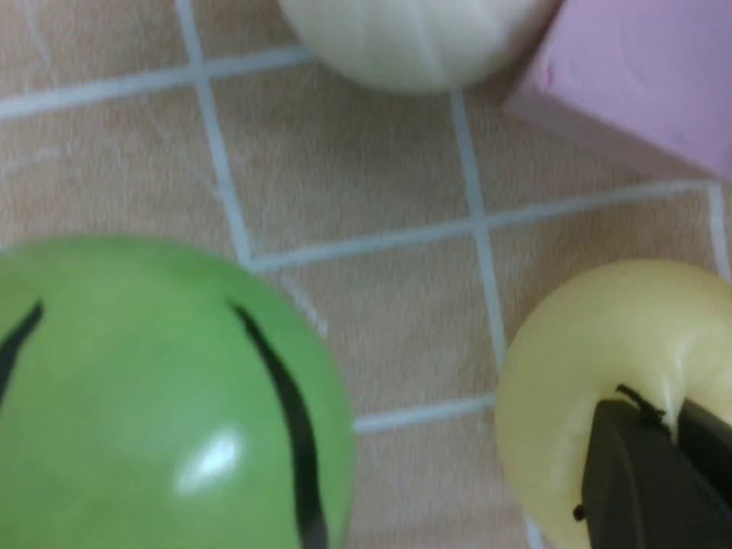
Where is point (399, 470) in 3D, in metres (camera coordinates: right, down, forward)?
(0.007, 0.042, 0.148)

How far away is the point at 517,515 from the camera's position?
0.489ft

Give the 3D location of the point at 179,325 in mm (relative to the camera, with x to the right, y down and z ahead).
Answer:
(-23, 6, 84)

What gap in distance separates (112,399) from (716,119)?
0.09 metres

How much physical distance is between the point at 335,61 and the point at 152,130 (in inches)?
1.64

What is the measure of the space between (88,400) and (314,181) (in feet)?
0.24

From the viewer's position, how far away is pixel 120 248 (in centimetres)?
9.1

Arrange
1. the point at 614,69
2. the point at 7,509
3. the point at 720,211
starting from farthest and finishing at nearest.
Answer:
the point at 720,211 → the point at 614,69 → the point at 7,509

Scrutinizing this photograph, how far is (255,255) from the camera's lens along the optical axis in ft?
0.46

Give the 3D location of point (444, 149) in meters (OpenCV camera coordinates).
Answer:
(0.016, -0.025, 0.138)

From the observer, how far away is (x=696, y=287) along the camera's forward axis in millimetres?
121

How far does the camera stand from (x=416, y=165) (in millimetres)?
139

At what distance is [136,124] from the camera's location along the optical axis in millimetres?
137

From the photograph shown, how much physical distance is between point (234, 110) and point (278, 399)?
0.231 feet

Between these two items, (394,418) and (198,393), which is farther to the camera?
(394,418)

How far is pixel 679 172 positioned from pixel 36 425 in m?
0.10

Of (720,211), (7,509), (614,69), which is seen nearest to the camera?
(7,509)

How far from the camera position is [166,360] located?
0.266 feet

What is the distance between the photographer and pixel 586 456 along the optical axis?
0.12 m

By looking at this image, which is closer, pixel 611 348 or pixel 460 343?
pixel 611 348

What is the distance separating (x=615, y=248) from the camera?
0.464 feet

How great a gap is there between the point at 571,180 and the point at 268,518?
91 mm

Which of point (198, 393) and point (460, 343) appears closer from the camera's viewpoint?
point (198, 393)
